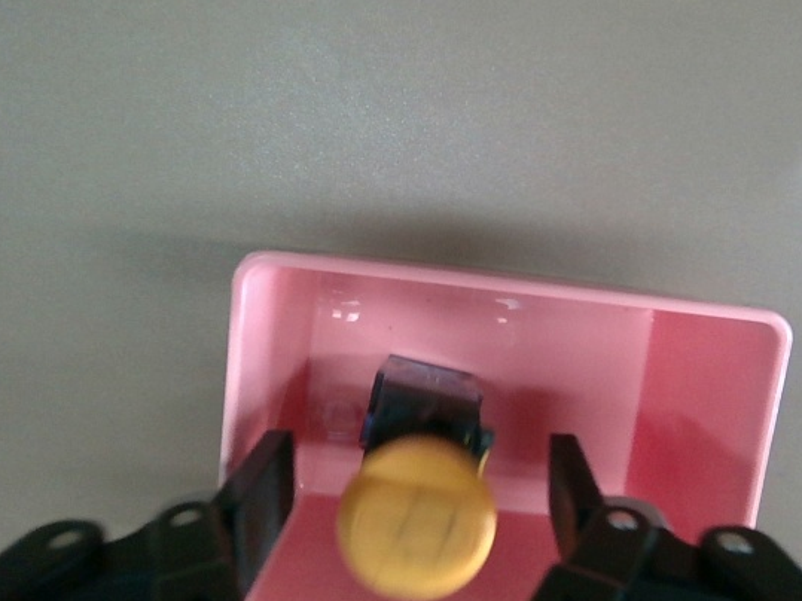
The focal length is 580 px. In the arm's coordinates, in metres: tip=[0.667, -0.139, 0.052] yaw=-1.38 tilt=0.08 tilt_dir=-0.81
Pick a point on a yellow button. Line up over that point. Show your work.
Yellow button: at (417, 516)
Where the gripper would land: (425, 458)
Error right in the image ≈ -0.002 m
Error up in the image ≈ -0.001 m
Image right, in the arm's axes = (cos(yaw), sin(yaw)) = (cos(-1.38), sin(-1.38)) = (0.190, -0.982)
Image up, in the arm's axes = (-sin(yaw), cos(yaw)) = (0.982, 0.190)
Move = error right × image right + error up × image up = -0.002 × (0.190, -0.982) + (-0.001) × (0.982, 0.190) = (-0.001, 0.002) m
Target = tip + move = (0.667, -0.139) + (-0.001, 0.002) = (0.666, -0.137) m
Length of the move = √((-0.001)² + 0.002²) = 0.002 m
Lined up to begin with (within 0.02 m)? 0.002 < 0.02, so yes
